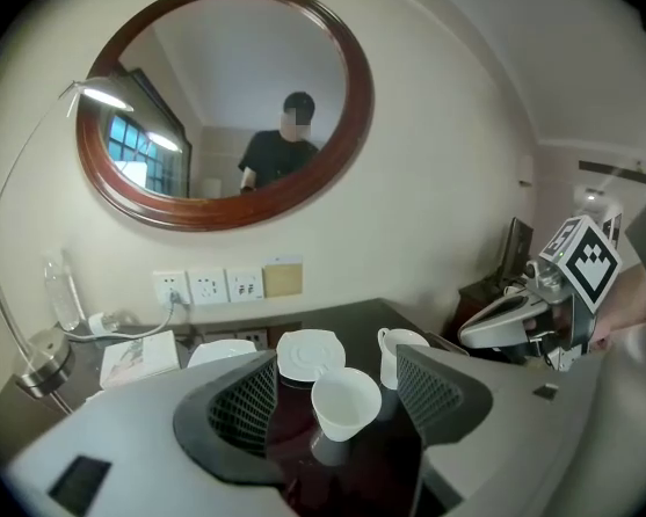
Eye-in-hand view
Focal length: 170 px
Q: What's the distance to pixel (227,145) from the camera position?
(A) 0.159 metres (B) 0.324 metres
A: B
Q: How far away from the viewer does pixel (302,252) sit?
(A) 0.749 metres (B) 1.193 metres (C) 0.470 metres
A: C
Q: Depth of pixel (389,373) from the viewer?
(A) 1.083 metres (B) 0.668 metres (C) 0.412 metres (D) 0.254 metres
A: D
Q: Give me the range from the camera to pixel (246,299).
(A) 0.438 metres (B) 0.219 metres
A: A
Q: I need to know: is pixel (378,202) nearer the camera than pixel (212,160) is?
(A) Yes (B) No
A: B
